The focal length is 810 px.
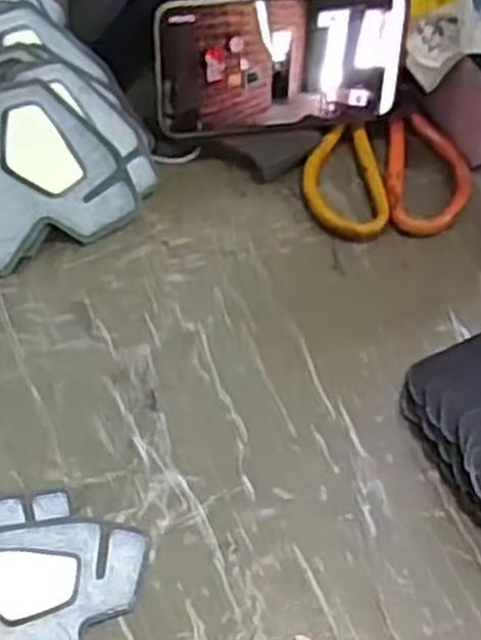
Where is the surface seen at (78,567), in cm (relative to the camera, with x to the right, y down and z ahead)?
(-8.6, 13.0, 41.1)

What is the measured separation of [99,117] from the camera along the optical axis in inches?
20.99

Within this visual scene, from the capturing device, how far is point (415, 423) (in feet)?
1.568

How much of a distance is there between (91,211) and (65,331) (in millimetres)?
82

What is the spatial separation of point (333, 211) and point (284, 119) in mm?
69

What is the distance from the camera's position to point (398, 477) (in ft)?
1.518

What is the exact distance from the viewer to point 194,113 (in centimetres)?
56.1

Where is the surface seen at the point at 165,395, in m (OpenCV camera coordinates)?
(-0.044, 0.045, 0.483)

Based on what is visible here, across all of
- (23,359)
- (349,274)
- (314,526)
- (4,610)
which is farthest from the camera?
(349,274)

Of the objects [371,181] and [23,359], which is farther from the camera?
[371,181]

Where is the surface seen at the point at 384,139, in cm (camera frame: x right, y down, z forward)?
(9.1, -11.2, 59.2)

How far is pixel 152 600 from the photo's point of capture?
41.0 cm

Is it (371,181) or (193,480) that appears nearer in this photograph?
(193,480)

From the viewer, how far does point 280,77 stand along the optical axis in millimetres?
564

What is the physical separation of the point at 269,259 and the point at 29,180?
15.7 cm

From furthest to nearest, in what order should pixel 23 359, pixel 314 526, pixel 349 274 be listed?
pixel 349 274 → pixel 23 359 → pixel 314 526

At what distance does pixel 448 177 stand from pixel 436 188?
12mm

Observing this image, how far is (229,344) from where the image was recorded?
50.5 centimetres

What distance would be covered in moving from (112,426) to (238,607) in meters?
0.130

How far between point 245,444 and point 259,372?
0.049 metres

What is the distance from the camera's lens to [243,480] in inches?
17.88

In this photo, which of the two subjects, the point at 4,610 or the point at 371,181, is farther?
the point at 371,181

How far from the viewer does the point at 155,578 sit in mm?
417
